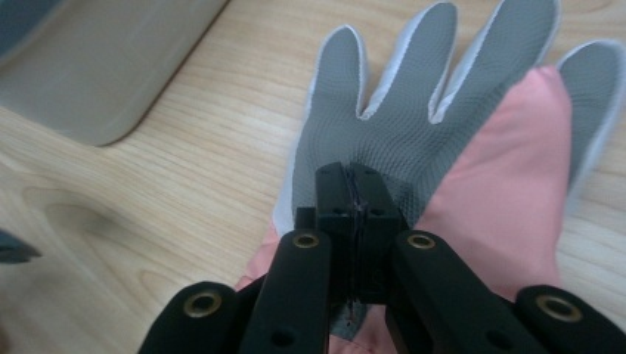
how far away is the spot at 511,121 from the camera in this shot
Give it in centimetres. roughly 10.7 cm
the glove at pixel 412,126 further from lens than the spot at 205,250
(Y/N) N
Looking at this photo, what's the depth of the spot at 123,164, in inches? roughly 7.7 in
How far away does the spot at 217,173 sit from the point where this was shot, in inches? roughly 6.9 in
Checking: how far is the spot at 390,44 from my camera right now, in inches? roughly 7.2 in
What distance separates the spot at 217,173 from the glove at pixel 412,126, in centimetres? roughly 10.6 cm
